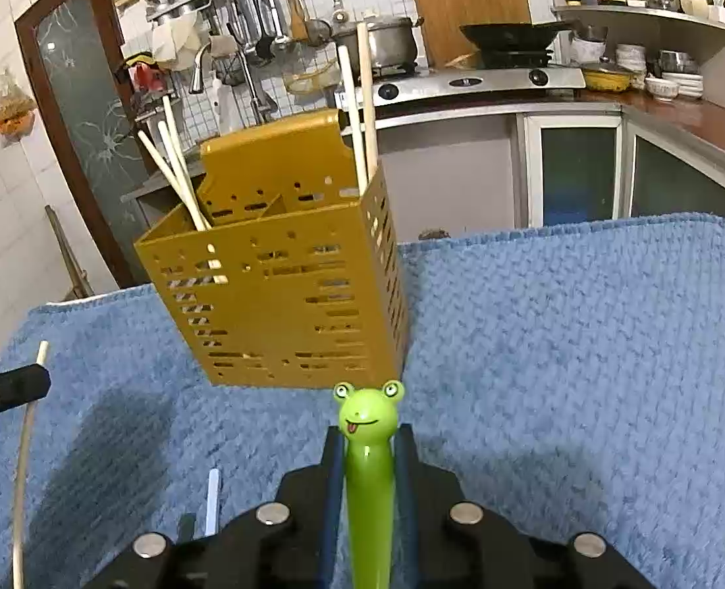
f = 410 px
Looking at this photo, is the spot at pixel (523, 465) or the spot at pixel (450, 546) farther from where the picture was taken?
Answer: The spot at pixel (523, 465).
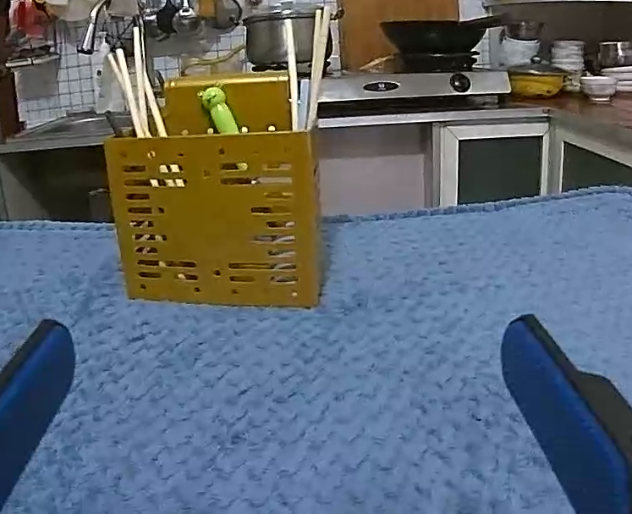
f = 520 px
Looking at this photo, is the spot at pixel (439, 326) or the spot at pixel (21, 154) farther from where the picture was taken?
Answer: The spot at pixel (21, 154).
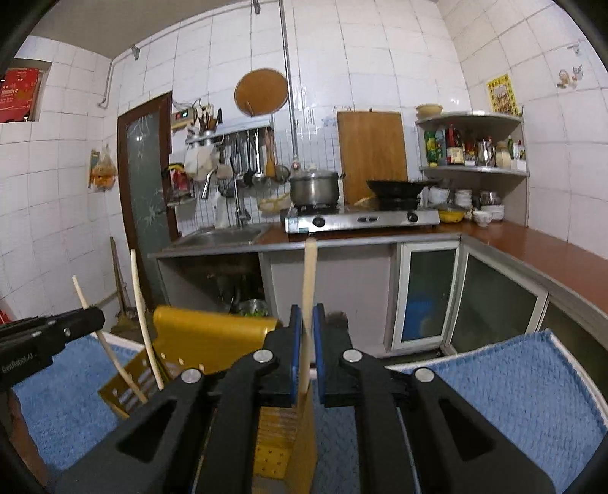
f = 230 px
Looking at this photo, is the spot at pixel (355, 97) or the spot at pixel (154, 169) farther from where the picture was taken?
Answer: The spot at pixel (154, 169).
